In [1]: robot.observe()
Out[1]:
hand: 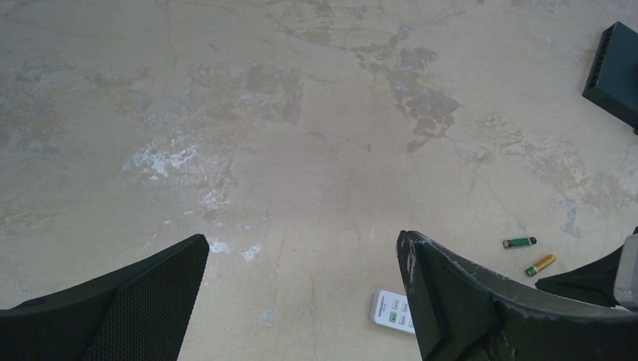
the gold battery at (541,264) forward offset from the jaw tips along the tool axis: 11.2 cm
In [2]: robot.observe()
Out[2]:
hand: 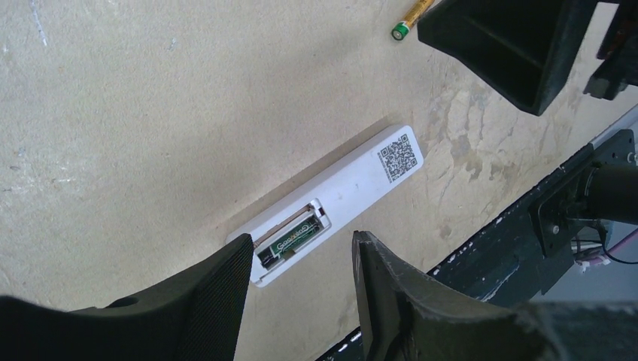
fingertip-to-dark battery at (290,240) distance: 6.0 cm
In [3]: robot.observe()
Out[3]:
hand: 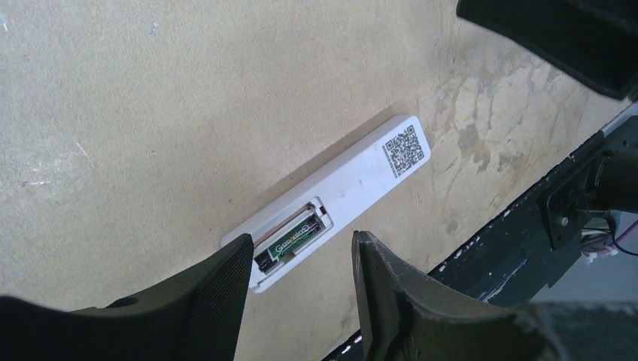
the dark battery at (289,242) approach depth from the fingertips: 2.0 cm
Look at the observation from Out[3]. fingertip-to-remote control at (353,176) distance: 6.4 cm
